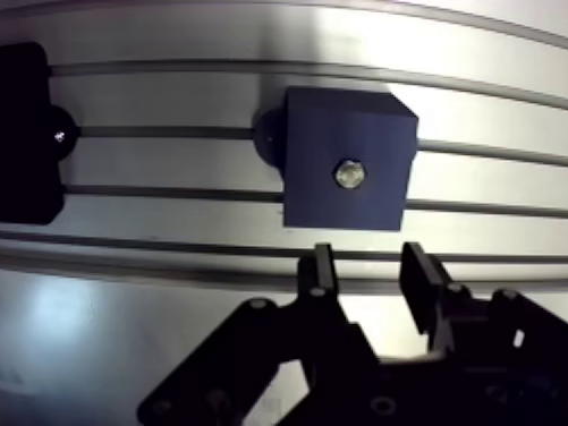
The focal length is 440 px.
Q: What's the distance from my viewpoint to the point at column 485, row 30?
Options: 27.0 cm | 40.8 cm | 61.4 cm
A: 27.0 cm
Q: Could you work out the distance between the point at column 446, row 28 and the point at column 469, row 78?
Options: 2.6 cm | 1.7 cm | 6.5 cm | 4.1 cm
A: 4.1 cm
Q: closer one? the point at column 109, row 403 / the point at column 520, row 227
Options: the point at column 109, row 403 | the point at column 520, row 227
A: the point at column 520, row 227
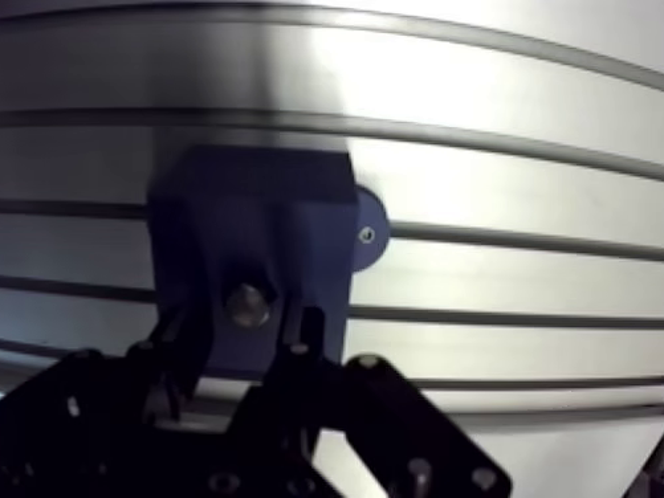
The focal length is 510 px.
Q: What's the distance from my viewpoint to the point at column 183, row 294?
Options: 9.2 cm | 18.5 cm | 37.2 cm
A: 18.5 cm
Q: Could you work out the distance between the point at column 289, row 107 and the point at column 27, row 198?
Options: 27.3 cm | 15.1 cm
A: 15.1 cm
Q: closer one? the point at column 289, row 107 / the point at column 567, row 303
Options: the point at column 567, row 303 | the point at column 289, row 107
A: the point at column 289, row 107
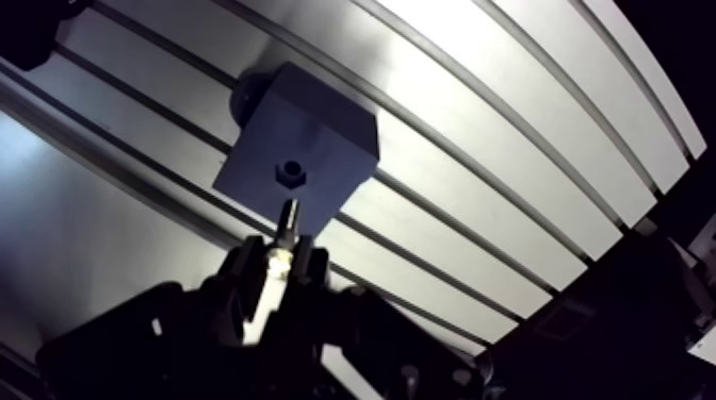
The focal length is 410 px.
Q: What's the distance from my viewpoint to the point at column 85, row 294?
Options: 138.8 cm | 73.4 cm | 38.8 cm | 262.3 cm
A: 38.8 cm
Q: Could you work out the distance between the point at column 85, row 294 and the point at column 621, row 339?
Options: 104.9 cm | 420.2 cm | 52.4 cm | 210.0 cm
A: 210.0 cm
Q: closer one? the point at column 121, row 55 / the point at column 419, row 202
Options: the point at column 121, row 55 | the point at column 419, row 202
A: the point at column 121, row 55
